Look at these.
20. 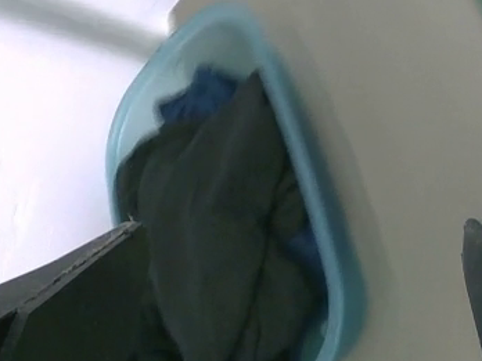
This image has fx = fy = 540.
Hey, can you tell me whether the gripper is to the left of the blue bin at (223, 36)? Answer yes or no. no
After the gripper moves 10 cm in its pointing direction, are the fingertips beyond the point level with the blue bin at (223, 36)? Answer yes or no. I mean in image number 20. no
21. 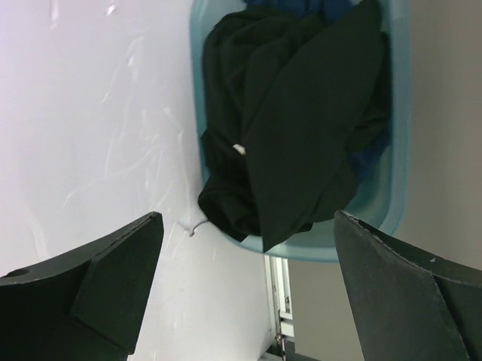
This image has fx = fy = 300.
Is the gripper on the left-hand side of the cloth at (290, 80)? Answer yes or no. yes
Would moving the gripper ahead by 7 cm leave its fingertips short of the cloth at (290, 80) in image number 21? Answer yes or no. yes
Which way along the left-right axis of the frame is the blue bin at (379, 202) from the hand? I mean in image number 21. right
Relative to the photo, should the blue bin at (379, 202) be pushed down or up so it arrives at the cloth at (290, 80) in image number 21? up
